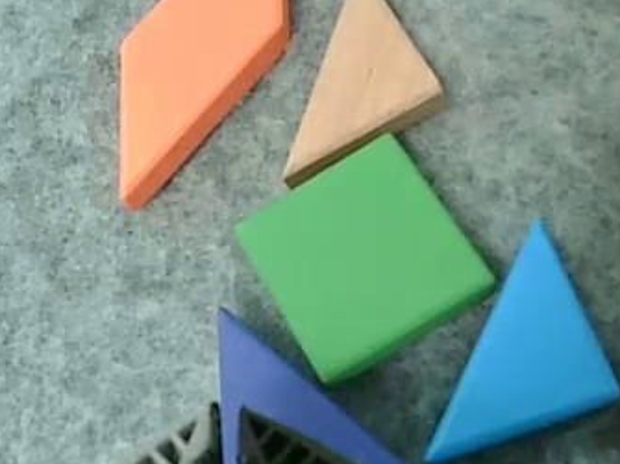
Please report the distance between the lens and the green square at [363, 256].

151 millimeters.

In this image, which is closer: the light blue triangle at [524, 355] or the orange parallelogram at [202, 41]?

The light blue triangle.

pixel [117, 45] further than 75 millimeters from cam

Yes.

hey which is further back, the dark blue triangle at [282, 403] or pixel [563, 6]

Pixel [563, 6].

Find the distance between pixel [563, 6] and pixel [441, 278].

64 millimeters.

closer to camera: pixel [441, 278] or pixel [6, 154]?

Pixel [441, 278].

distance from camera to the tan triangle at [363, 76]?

165 millimeters.

